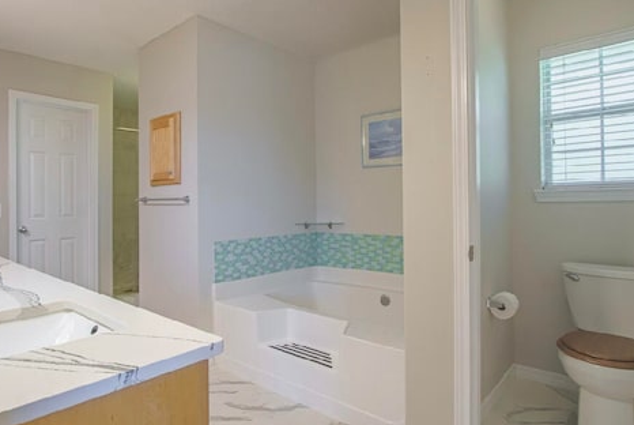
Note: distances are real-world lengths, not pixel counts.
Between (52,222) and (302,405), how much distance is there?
2.78 meters

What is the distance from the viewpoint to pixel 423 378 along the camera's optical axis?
60.1 inches

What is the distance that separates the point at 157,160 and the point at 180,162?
308 millimetres

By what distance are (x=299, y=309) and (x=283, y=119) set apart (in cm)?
151

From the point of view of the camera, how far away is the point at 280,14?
8.46 feet

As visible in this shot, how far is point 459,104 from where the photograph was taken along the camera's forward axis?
4.69ft

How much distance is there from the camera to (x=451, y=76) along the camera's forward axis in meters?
1.44

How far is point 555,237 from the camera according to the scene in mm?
2378

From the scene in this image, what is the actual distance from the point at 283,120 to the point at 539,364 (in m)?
2.39

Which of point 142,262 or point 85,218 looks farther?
point 85,218

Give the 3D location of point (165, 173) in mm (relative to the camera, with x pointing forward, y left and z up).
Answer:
(2764, 1083, 275)

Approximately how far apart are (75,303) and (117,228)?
3946 mm

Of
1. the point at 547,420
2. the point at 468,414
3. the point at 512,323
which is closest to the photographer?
the point at 468,414

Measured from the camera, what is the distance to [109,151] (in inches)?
149

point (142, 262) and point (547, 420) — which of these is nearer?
point (547, 420)

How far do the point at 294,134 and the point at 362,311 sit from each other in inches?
59.2

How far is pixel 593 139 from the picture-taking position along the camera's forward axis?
2284 mm

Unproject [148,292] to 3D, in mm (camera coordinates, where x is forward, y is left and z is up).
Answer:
(2974, 1297, -612)

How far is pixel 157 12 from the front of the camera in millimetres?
2511

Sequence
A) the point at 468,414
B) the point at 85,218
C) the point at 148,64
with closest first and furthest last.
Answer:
the point at 468,414 < the point at 148,64 < the point at 85,218

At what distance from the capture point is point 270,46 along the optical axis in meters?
3.05

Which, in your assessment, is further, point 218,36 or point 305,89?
point 305,89

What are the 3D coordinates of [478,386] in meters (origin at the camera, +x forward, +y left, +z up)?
(1.48, -0.58, -0.63)
